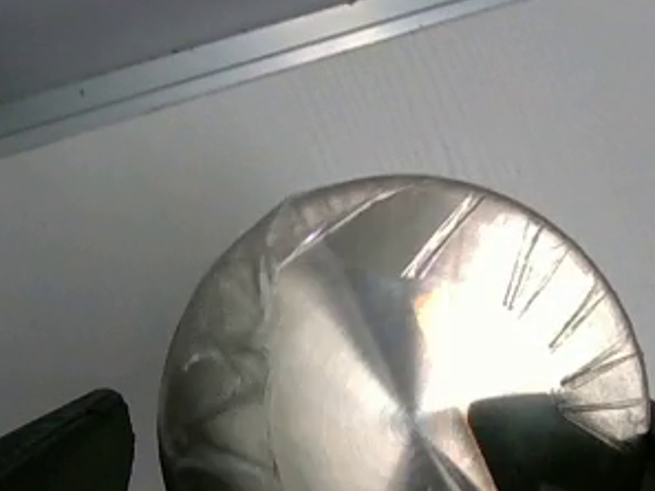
What's the depth to the point at (620, 146), in cm? Answer in a sentence.

As far as I can tell, the point at (620, 146) is 28 centimetres from the camera.

How much distance separates the camera from the point at (166, 47), in cm? Answer in a sentence.

The distance from the camera to the point at (166, 47) is 30 centimetres.

Can you see whether the point at (34, 170) or the point at (181, 408) is farther from the camera? Answer in a sentence.

Of the point at (34, 170) and the point at (181, 408), the one farther from the camera is the point at (34, 170).

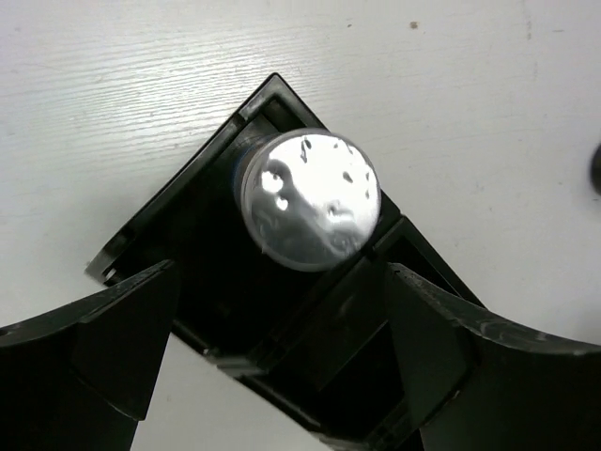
What's the depth to the point at (447, 281), in cm? Answer in a sentence.

As far as I can tell, the point at (447, 281) is 26 centimetres from the camera.

How much distance separates the camera from the point at (434, 51), in cm? Answer in a sentence.

The distance from the camera to the point at (434, 51) is 30 centimetres.

Can you see whether the point at (484, 28) or the point at (250, 23) is farther from the camera? Answer in a sentence.

Of the point at (484, 28) and the point at (250, 23), the one farther from the camera is the point at (484, 28).

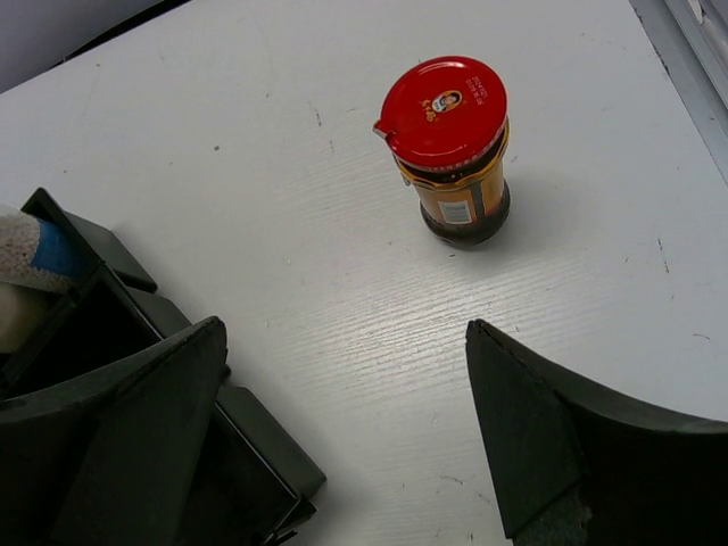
What's the depth to the point at (162, 275), in cm? Answer in a sentence.

As far as I can tell, the point at (162, 275) is 43 centimetres from the camera.

How much distance separates the camera from the point at (460, 488), in cm? Answer in a sentence.

The distance from the camera to the point at (460, 488) is 30 centimetres.

Can you see whether the point at (452, 438) or the point at (281, 129) is farther from the camera? Answer in a sentence.

Of the point at (452, 438) and the point at (281, 129), the one farther from the camera is the point at (281, 129).

